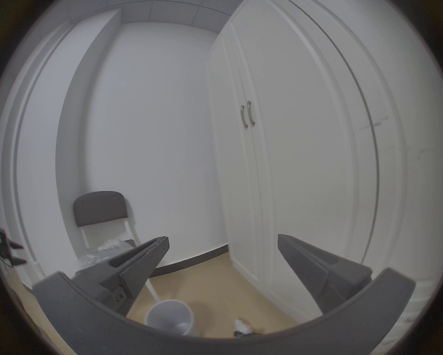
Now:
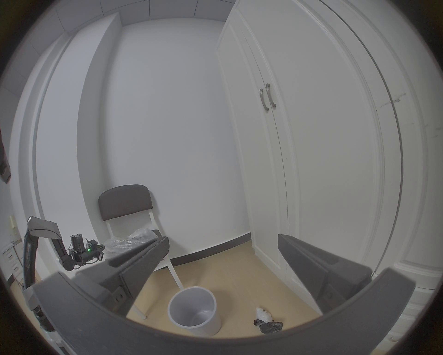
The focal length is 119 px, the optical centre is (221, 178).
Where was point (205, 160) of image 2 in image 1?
[185, 171]
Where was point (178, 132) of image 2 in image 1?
[159, 140]
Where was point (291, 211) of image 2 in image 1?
[266, 225]
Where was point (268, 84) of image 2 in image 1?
[249, 102]
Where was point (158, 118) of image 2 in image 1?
[141, 124]
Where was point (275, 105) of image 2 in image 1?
[254, 123]
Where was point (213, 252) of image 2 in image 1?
[190, 263]
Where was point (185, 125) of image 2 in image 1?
[167, 133]
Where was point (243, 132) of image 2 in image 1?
[223, 146]
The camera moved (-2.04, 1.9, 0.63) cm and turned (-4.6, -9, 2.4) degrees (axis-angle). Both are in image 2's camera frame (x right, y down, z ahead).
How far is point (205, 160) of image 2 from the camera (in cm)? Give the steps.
In image 1: (185, 171)
Lens distortion: small
Without the rotation = (185, 171) rotated by (4.6, 9, -2.4) degrees = (204, 163)
Shift in y = 163 − 160 = 3 px, too small to triangulate
Depth ≈ 96.6 cm
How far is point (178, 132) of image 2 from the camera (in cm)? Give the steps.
In image 1: (159, 140)
Lens distortion: too large to triangulate
Depth ≈ 88.0 cm
